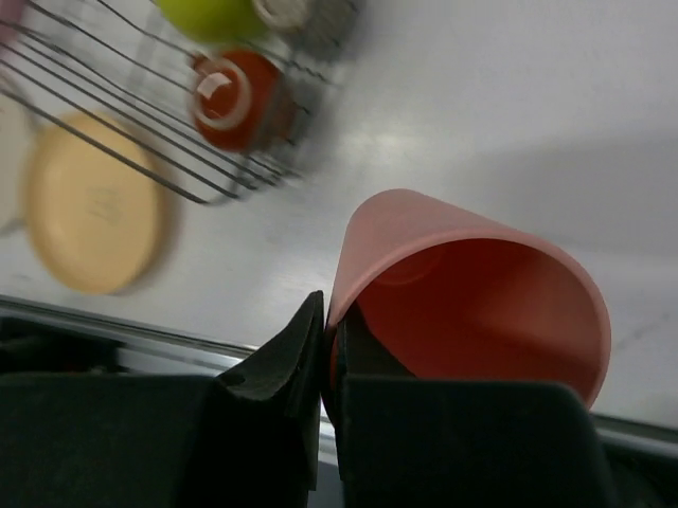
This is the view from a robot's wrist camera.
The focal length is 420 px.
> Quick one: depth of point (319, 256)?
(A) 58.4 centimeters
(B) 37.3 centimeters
B
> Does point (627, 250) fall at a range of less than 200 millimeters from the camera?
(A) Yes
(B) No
B
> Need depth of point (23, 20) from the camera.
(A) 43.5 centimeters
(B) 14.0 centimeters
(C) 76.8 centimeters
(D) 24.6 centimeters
A
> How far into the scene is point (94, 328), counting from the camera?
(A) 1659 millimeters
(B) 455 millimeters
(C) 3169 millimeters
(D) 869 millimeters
B
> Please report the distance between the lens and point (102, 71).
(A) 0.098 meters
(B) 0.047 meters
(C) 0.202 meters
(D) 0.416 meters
D
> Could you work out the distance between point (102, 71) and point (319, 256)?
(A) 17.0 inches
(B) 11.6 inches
B
